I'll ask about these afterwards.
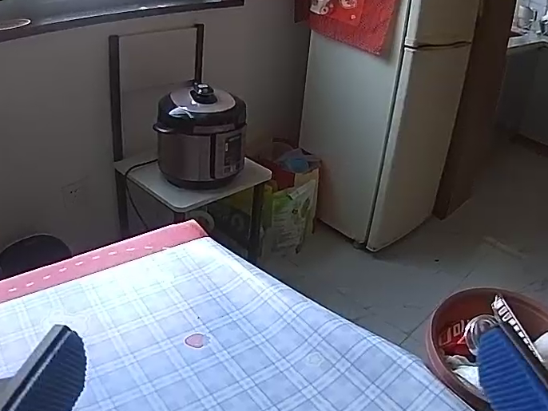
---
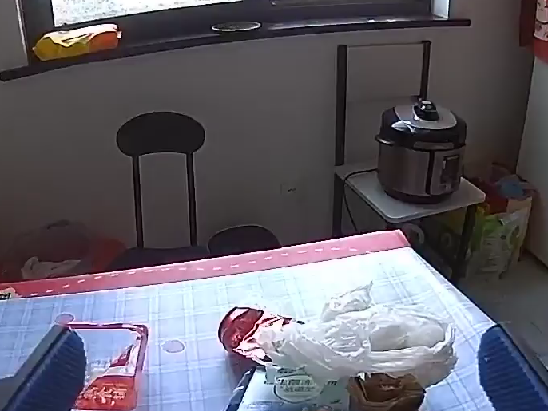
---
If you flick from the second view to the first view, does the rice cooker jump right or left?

Left.

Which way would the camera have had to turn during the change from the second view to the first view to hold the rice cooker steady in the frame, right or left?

Left.

